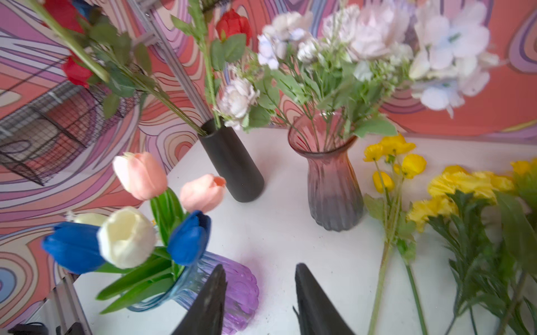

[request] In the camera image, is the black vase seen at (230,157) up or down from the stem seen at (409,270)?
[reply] Up.
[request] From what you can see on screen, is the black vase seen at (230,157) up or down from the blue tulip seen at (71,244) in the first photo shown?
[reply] Up.
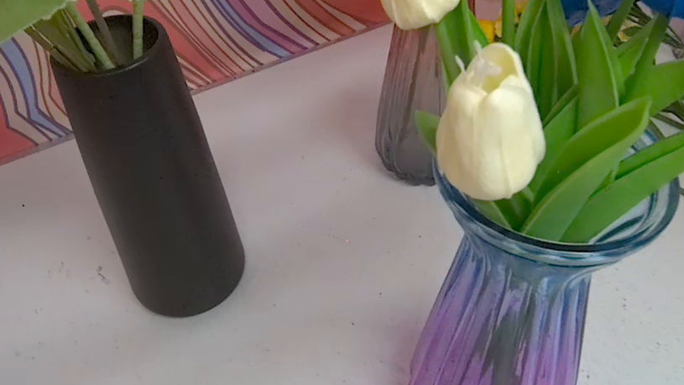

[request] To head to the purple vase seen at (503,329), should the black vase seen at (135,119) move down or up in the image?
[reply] Down.
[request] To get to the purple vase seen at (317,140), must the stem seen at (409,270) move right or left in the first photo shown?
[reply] Left.
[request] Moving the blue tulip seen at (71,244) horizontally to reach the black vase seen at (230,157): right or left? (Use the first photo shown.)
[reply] Right.
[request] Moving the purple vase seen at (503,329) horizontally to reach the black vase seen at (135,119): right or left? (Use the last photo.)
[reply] Left.
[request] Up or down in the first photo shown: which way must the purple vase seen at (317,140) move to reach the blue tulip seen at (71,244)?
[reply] Down.
